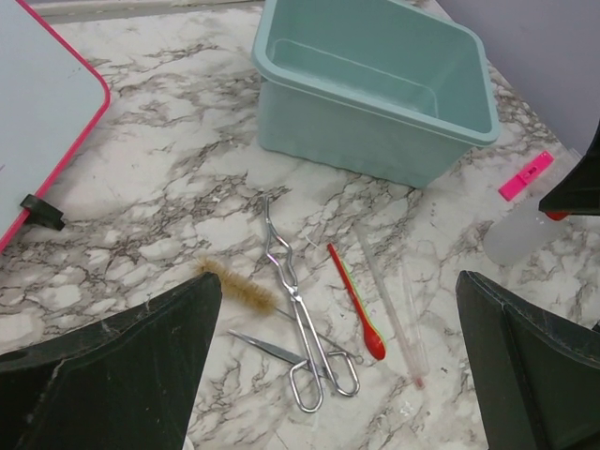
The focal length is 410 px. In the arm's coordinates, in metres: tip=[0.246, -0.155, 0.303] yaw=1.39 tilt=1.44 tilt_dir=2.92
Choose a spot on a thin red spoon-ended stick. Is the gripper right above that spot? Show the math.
Thin red spoon-ended stick: at (374, 342)
Where the gripper would land: (245, 405)
Offset right in the image ≈ 0.128 m
Offset up in the image ≈ 0.069 m
Image right, in the arm's axes = (cos(yaw), sin(yaw)) = (cos(1.39), sin(1.39)) = (0.180, 0.984)
Image up, in the arm's axes = (-sin(yaw), cos(yaw)) = (-0.984, 0.180)
Move = offset right · image right + offset up · image up = 0.128 · (0.180, 0.984) + 0.069 · (-0.984, 0.180) = (-0.045, 0.138) m
Goal = tip + move = (0.246, -0.155) + (-0.045, 0.138) = (0.201, -0.017) m
Distance to move = √((-0.045)² + 0.138²) = 0.145 m
Lined up (within 0.02 m)? 0.145 ≥ 0.02, so no
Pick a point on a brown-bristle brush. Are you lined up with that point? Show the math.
Brown-bristle brush: at (241, 290)
Where the gripper would land: (245, 405)
Offset right in the image ≈ -0.022 m
Offset up in the image ≈ 0.103 m
Image right, in the arm's axes = (cos(yaw), sin(yaw)) = (cos(1.39), sin(1.39)) = (0.180, 0.984)
Image up, in the arm's axes = (-sin(yaw), cos(yaw)) = (-0.984, 0.180)
Move = offset right · image right + offset up · image up = -0.022 · (0.180, 0.984) + 0.103 · (-0.984, 0.180) = (-0.105, -0.003) m
Goal = tip + move = (0.246, -0.155) + (-0.105, -0.003) = (0.141, -0.158) m
Distance to move = √((-0.105)² + (-0.003)²) = 0.105 m
Lined up (within 0.02 m)? 0.105 ≥ 0.02, so no
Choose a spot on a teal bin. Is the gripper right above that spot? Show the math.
Teal bin: at (377, 107)
Where the gripper would land: (245, 405)
Offset right in the image ≈ 0.078 m
Offset up in the image ≈ 0.270 m
Image right, in the arm's axes = (cos(yaw), sin(yaw)) = (cos(1.39), sin(1.39)) = (0.180, 0.984)
Image up, in the arm's axes = (-sin(yaw), cos(yaw)) = (-0.984, 0.180)
Move = offset right · image right + offset up · image up = 0.078 · (0.180, 0.984) + 0.270 · (-0.984, 0.180) = (-0.252, 0.125) m
Goal = tip + move = (0.246, -0.155) + (-0.252, 0.125) = (-0.006, -0.030) m
Distance to move = √((-0.252)² + 0.125²) = 0.281 m
Lined up (within 0.02 m)? 0.281 ≥ 0.02, so no
